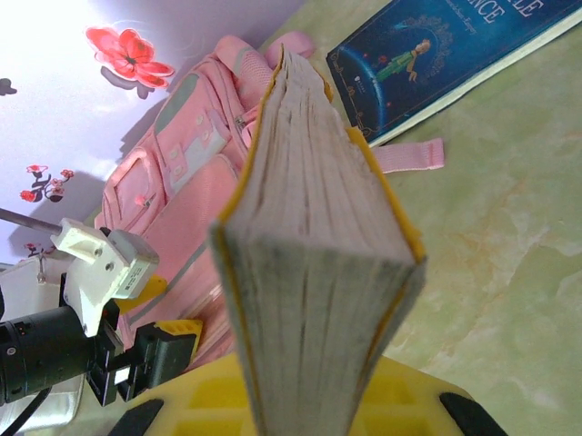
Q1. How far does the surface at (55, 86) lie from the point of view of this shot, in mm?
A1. 491 mm

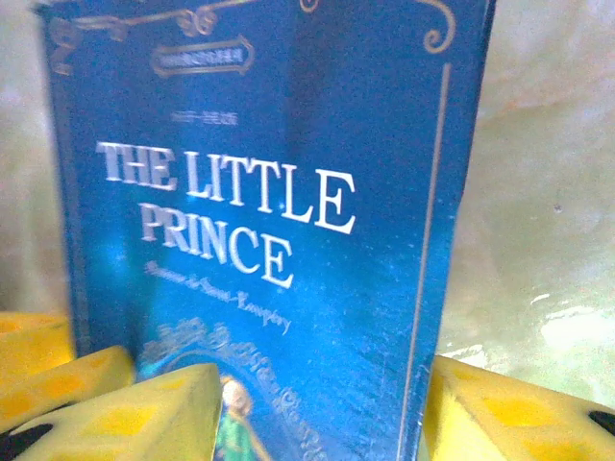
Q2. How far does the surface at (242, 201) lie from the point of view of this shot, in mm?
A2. 107 mm

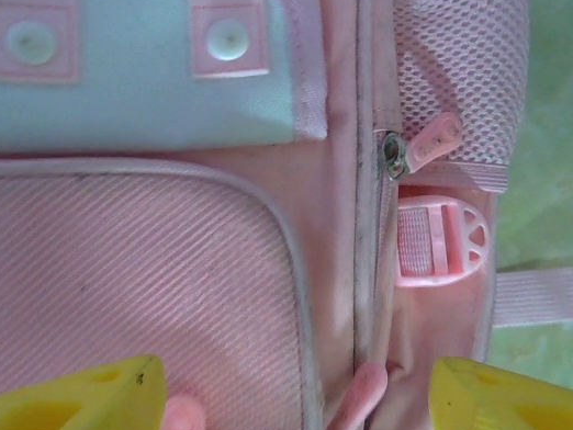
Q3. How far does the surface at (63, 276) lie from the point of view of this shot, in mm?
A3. 121 mm

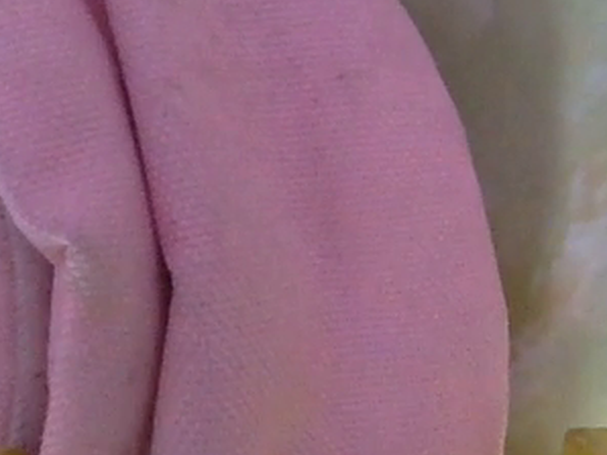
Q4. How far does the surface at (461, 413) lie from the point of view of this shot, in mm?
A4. 87 mm

